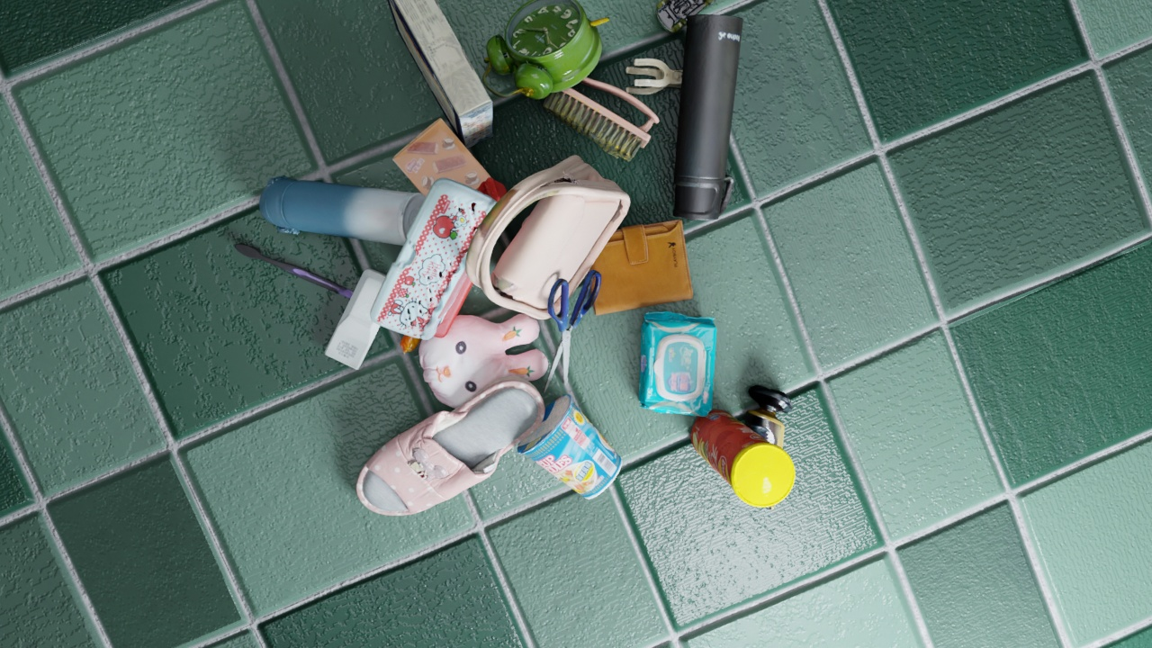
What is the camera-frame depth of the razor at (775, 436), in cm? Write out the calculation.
Opposite edges: (776, 389), (782, 497)
Real span across the view ≈ 14.2 cm
Span in pixels = √((782 - 776)² + (497 - 389)²) = 108 px
Focal length ≈ 830 px
Distance from the camera = focal length · real span / span in pixels = 830 · 14.2 / 108 = 109.1 cm
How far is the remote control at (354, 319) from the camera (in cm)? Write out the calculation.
Opposite edges: (382, 273), (340, 363)
Real span across the view ≈ 12.6 cm
Span in pixels = √((382 - 340)² + (363 - 273)²) = 99 px
Distance from the camera = focal length · real span / span in pixels = 830 · 12.6 / 99 = 105.6 cm
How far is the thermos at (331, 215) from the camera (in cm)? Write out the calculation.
Opposite edges: (260, 201), (414, 219)
Real span across the view ≈ 18.6 cm
Span in pixels = √((414 - 260)² + (219 - 201)²) = 155 px
Distance from the camera = focal length · real span / span in pixels = 830 · 18.6 / 155 = 99.6 cm
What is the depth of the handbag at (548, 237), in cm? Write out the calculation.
Opposite edges: (593, 168), (494, 303)
Real span across the view ≈ 19.3 cm
Span in pixels = √((593 - 494)² + (303 - 168)²) = 167 px
Distance from the camera = focal length · real span / span in pixels = 830 · 19.3 / 167 = 95.9 cm
